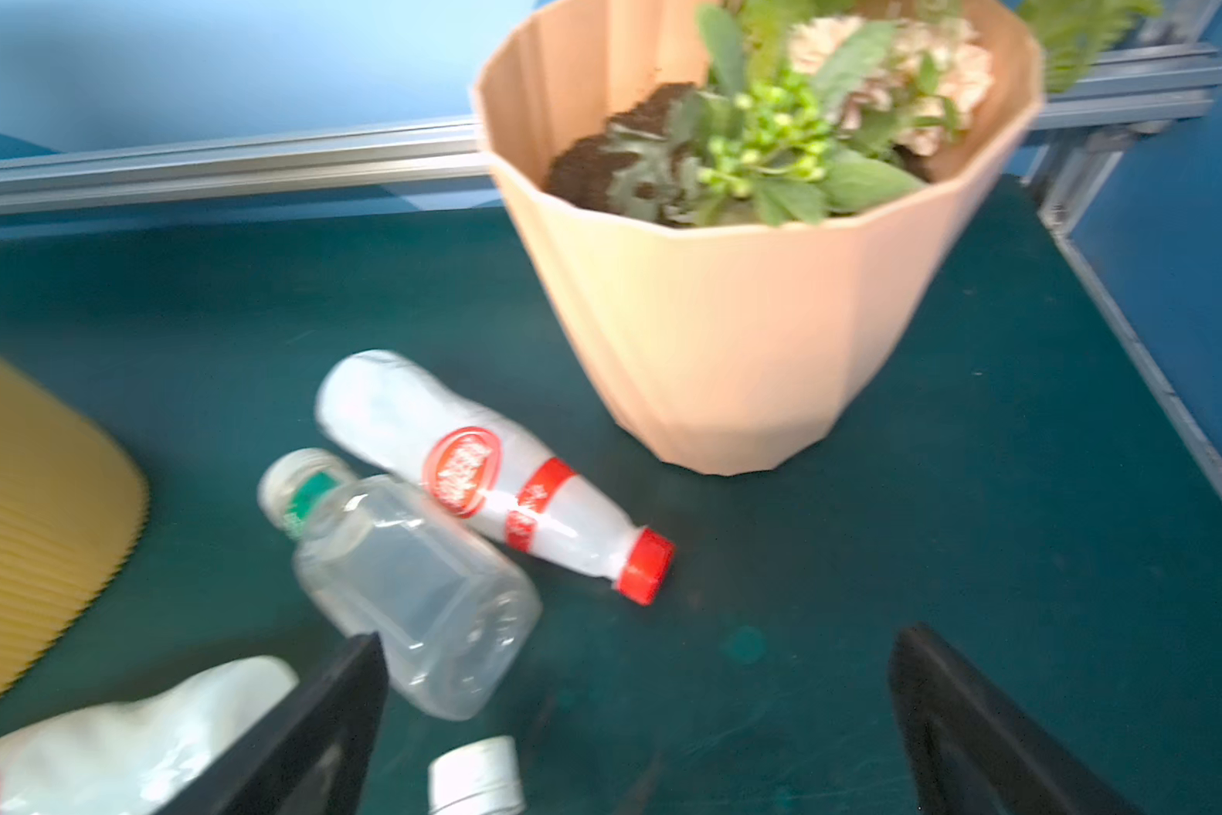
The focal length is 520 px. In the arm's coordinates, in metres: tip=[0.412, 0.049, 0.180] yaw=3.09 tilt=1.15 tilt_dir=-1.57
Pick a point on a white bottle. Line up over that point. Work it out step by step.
White bottle: at (389, 412)
Going straight down, the gripper lands at: (662, 744)
Offset right in the image ≈ -0.133 m
Offset up in the image ≈ 0.131 m
Image right, in the arm's axes = (cos(yaw), sin(yaw)) = (cos(3.09), sin(3.09)) = (-0.999, 0.052)
Image up, in the arm's axes = (-sin(yaw), cos(yaw)) = (-0.052, -0.999)
Move = offset right * image right + offset up * image up = -0.133 * (-0.999, 0.052) + 0.131 * (-0.052, -0.999) = (0.126, -0.138) m
Goal = tip + move = (0.412, 0.049) + (0.126, -0.138) = (0.538, -0.089) m
Distance to move = sqrt(0.126^2 + (-0.138)^2) = 0.187 m
Already lined up (within 0.02 m)? 0.187 >= 0.02, so no
